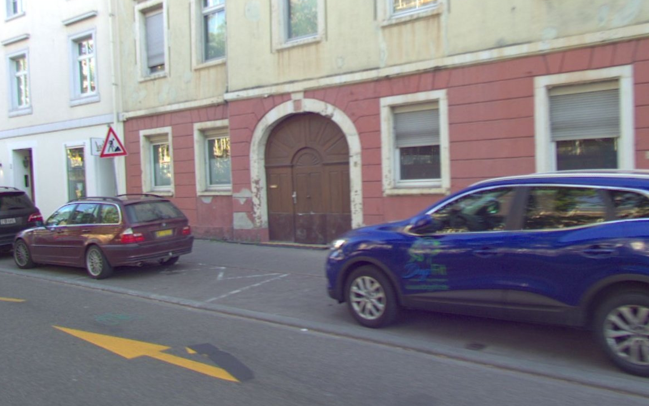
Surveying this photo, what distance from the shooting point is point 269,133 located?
13052mm

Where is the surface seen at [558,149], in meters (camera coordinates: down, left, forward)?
(-0.88, -3.92, 9.33)

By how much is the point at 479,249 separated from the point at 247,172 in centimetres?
879

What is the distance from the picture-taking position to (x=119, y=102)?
656 inches

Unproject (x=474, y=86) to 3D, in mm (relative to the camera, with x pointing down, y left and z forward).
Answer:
(-2012, -2660, 9855)

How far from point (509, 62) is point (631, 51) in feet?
6.00

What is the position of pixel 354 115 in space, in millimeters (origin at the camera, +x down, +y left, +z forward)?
(-1744, -604, 11397)

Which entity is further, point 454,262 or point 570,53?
point 570,53

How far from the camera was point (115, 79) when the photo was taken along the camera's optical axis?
1664 cm

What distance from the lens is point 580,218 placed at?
480cm

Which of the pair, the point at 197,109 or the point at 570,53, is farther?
the point at 197,109

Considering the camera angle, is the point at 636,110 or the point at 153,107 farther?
the point at 153,107

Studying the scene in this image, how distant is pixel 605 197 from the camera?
4.59 meters

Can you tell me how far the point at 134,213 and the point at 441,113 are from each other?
19.2 feet

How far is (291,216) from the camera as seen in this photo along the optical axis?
12.9 m

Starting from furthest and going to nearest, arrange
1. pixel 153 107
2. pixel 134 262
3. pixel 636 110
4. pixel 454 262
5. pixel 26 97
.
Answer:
pixel 26 97 → pixel 153 107 → pixel 134 262 → pixel 636 110 → pixel 454 262

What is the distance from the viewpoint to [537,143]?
9.27m

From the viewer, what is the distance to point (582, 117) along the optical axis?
356 inches

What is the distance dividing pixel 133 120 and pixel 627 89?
42.5ft

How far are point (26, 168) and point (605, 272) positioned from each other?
21005mm

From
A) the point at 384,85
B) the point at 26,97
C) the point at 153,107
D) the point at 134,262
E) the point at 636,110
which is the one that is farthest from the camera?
the point at 26,97

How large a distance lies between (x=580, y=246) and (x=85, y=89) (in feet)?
57.5

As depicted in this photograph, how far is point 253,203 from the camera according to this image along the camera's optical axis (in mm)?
13274
